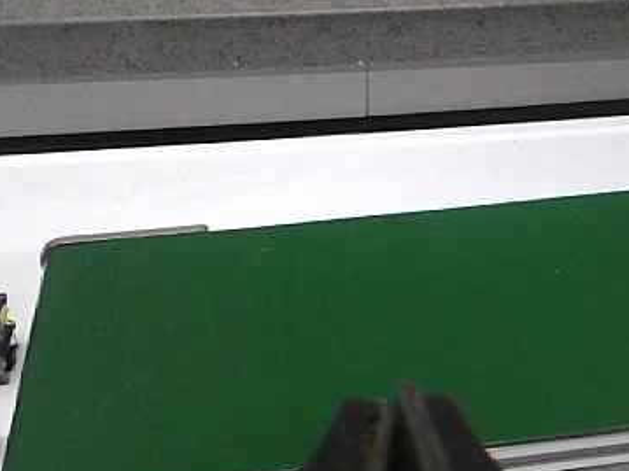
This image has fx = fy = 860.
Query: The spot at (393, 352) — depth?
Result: 36.8 centimeters.
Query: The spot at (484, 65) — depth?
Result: 60.1 centimeters.
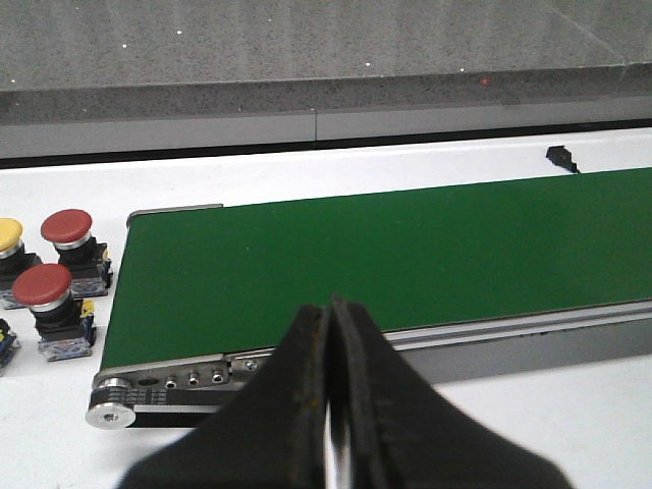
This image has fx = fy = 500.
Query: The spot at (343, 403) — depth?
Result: 10.0 centimeters.
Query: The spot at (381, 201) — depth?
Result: 43.9 centimeters.
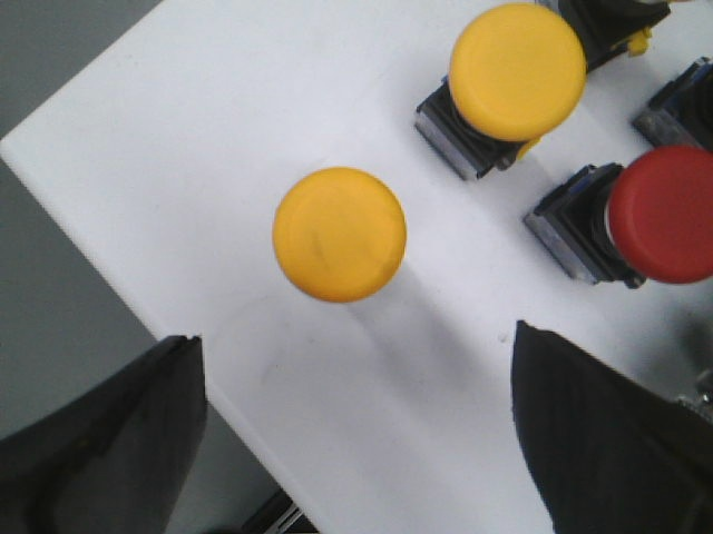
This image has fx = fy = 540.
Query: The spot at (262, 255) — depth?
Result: 22.6 centimeters.
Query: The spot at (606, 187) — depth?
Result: 17.9 centimeters.
